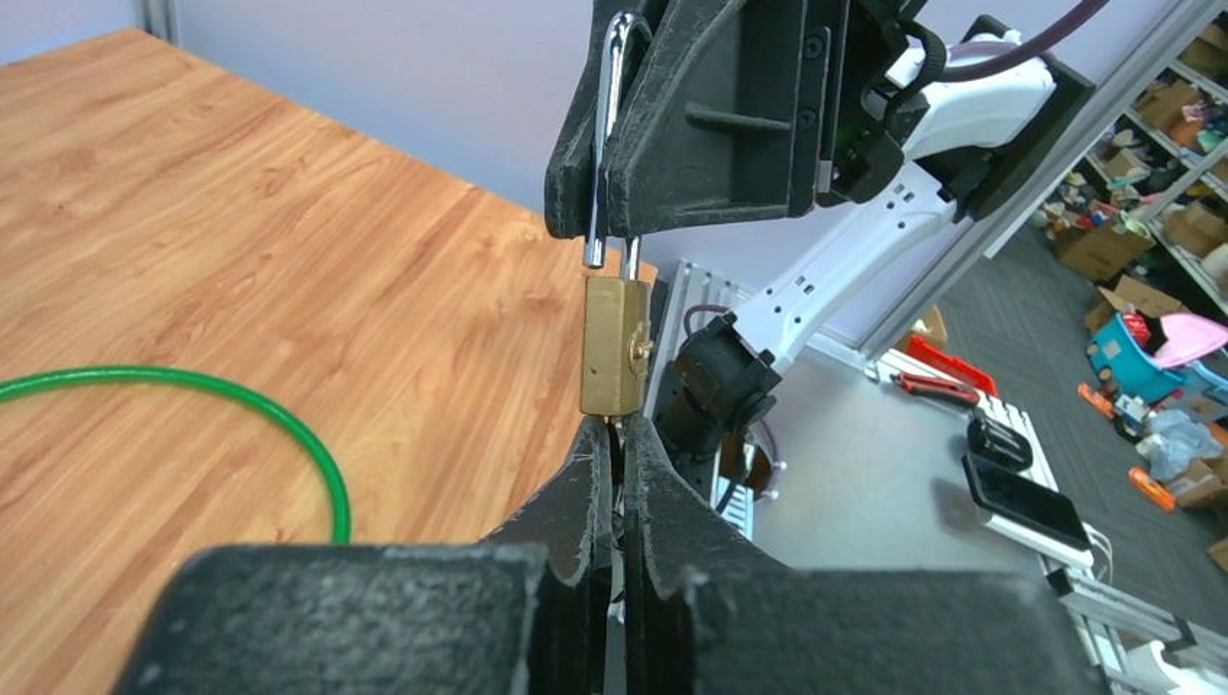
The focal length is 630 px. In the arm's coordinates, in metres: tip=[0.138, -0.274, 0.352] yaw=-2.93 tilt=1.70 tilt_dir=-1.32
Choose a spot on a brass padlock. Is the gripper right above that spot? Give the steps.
Brass padlock: at (616, 297)
Going straight down, the gripper lands: below the image
Error right in the image ≈ -0.014 m
Error up in the image ≈ 0.000 m
Image right, in the arm's axes = (cos(yaw), sin(yaw)) = (cos(-2.93), sin(-2.93)) = (-0.978, -0.210)
Image up, in the arm's axes = (-sin(yaw), cos(yaw)) = (0.210, -0.978)
Move = error right × image right + error up × image up = -0.014 × (-0.978, -0.210) + 0.000 × (0.210, -0.978) = (0.014, 0.003) m
New position = tip + move = (0.138, -0.274) + (0.014, 0.003) = (0.152, -0.271) m
Length of the move = √(0.014² + 0.003²) = 0.014 m
Lined up (within 0.02 m)? 0.014 < 0.02, so yes
